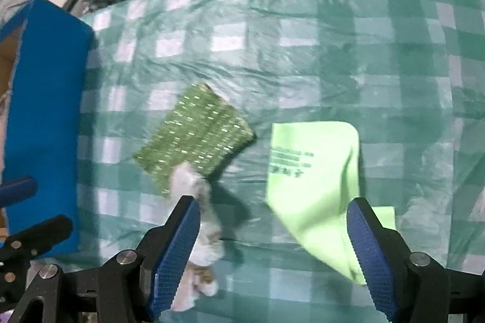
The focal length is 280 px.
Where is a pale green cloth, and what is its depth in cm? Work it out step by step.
Location: (313, 166)
Edges: (310, 122), (316, 257)
Span in the image = √((316 - 310)² + (257 - 122)²) = 135 px
Physical span ≈ 11.0 cm
Depth = focal length × physical span / span in the image = 280 × 11.0 / 135 = 22.8 cm
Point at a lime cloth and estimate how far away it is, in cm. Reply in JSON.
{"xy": [203, 129], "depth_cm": 24.7}
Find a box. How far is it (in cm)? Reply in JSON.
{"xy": [37, 56], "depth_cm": 23.6}
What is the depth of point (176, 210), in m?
0.101
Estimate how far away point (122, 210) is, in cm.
26.9
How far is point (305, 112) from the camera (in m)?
0.240
